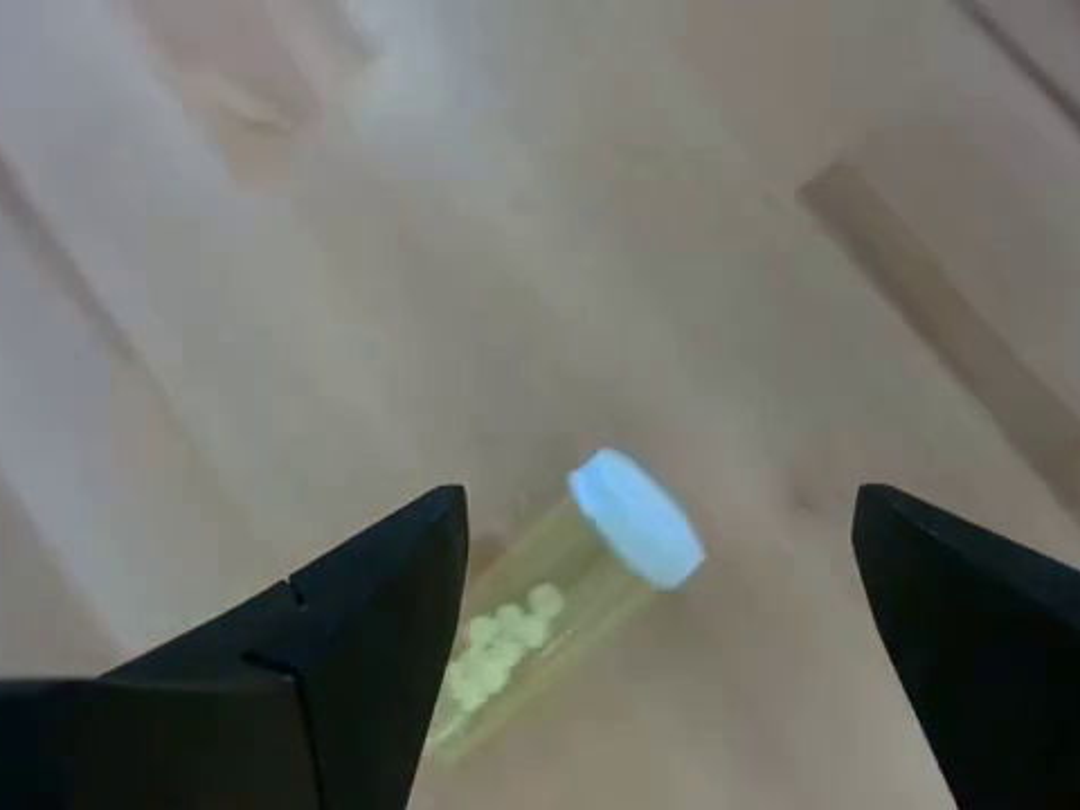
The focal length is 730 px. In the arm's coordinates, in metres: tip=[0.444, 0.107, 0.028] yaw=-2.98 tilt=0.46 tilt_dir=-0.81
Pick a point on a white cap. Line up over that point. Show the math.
White cap: pixel (637, 516)
Where the gripper would land: (711, 495)
Gap right in the picture ≈ -0.012 m
Gap up in the picture ≈ -0.003 m
Picture right, in the arm's axes = (cos(yaw), sin(yaw)) = (cos(-2.98), sin(-2.98)) = (-0.987, -0.161)
Picture up, in the arm's axes = (-sin(yaw), cos(yaw)) = (0.161, -0.987)
Move = gap right × picture right + gap up × picture up = -0.012 × (-0.987, -0.161) + (-0.003) × (0.161, -0.987) = (0.011, 0.005) m
New position = tip + move = (0.444, 0.107) + (0.011, 0.005) = (0.455, 0.112) m
Length of the move = √(0.011² + 0.005²) = 0.012 m
Lined up before the move (within 0.02 m)? 0.012 < 0.02, so yes
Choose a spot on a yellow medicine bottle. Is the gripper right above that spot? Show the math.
Yellow medicine bottle: pixel (536, 619)
Where the gripper would land: (711, 495)
Gap right in the picture ≈ -0.035 m
Gap up in the picture ≈ -0.026 m
Picture right, in the arm's axes = (cos(yaw), sin(yaw)) = (cos(-2.98), sin(-2.98)) = (-0.987, -0.161)
Picture up, in the arm's axes = (-sin(yaw), cos(yaw)) = (0.161, -0.987)
Move = gap right × picture right + gap up × picture up = -0.035 × (-0.987, -0.161) + (-0.026) × (0.161, -0.987) = (0.030, 0.031) m
New position = tip + move = (0.444, 0.107) + (0.030, 0.031) = (0.474, 0.138) m
Length of the move = √(0.030² + 0.031²) = 0.043 m
Lined up (within 0.02 m)? 0.043 ≥ 0.02, so no
